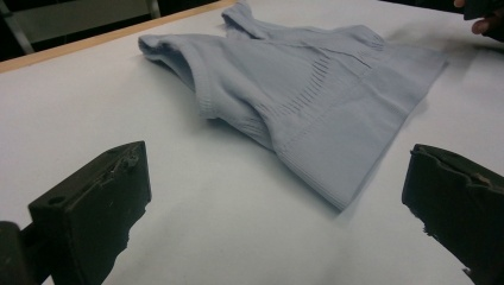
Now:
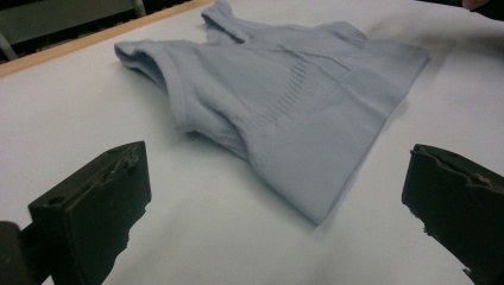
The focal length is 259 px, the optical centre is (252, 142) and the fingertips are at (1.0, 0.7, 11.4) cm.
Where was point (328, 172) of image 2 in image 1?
[351, 162]
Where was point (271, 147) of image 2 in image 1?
[295, 135]
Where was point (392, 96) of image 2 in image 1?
[413, 95]
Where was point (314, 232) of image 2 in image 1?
[337, 218]
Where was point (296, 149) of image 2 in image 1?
[318, 138]
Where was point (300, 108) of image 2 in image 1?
[322, 101]
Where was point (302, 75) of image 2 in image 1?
[324, 70]
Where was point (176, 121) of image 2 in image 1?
[201, 107]
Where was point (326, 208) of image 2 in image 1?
[350, 195]
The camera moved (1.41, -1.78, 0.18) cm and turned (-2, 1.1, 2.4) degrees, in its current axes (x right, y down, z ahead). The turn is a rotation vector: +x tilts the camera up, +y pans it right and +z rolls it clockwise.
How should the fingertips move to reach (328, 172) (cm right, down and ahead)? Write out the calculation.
Match in image 1: (351, 162)
Lens distortion: small
Corrected for the turn = (351, 162) rotated by (2, -1.1, -2.4) degrees = (346, 149)
Disparity in y = 149 - 172 = -23 px
Pixels from centre = 149 - 142 = 7 px
Depth = (focal length * move down - pixels from centre * move ahead) / disparity = (259 * (-1.78) - 7 * 0.18) / (-23) = (-461.02 - 1.26) / (-23) = -462.28 / (-23) = 20.1 cm
Right of the camera = (x - centre x) * depth / focal length = (328 - 252) * 20.1 / 259 = 5.9 cm
Down from the camera = (y - centre y) * depth / focal length = (172 - 142) * 20.1 / 259 = 2.3 cm
From the fingertips = (right, down, depth) - fingertips = (5.9, 2.3, 20.1) - (1.0, 0.7, 11.4) = (4.9, 1.6, 8.7) cm
Would the fingertips close on that exact spot? no
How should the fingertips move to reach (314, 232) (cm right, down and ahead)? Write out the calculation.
Match in image 1: (337, 218)
Lens distortion: small
Corrected for the turn = (337, 218) rotated by (2, -1.1, -2.4) degrees = (334, 204)
Disparity in y = 204 - 232 = -28 px
Pixels from centre = 204 - 142 = 62 px
Depth = (focal length * move down - pixels from centre * move ahead) / disparity = (259 * (-1.78) - 62 * 0.18) / (-28) = (-461.02 - 11.16) / (-28) = -472.18 / (-28) = 16.9 cm
Right of the camera = (x - centre x) * depth / focal length = (314 - 252) * 16.9 / 259 = 4.0 cm
Down from the camera = (y - centre y) * depth / focal length = (232 - 142) * 16.9 / 259 = 5.9 cm
From the fingertips = (right, down, depth) - fingertips = (4.0, 5.9, 16.9) - (1.0, 0.7, 11.4) = (3.0, 5.2, 5.5) cm
Would the fingertips close on that exact spot? no
